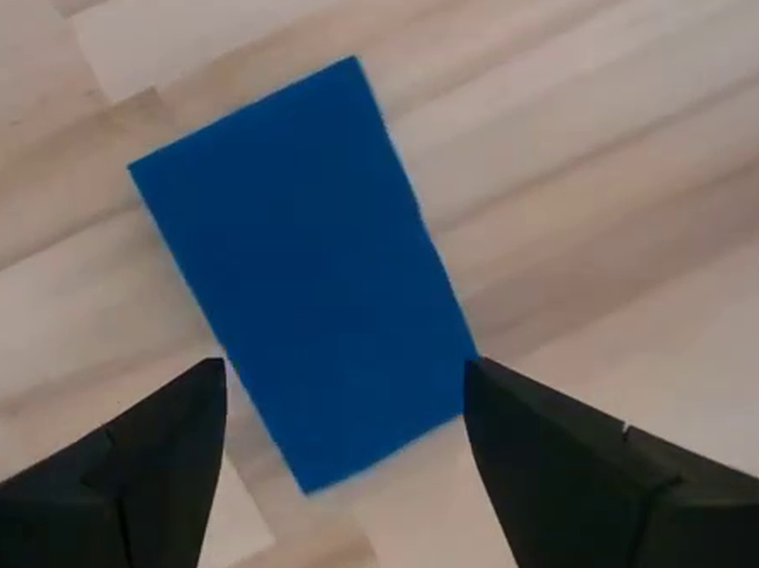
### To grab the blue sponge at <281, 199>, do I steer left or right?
Left

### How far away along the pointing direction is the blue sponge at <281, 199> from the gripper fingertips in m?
0.044 m

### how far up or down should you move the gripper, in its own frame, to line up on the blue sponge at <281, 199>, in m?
Up: 0.029 m

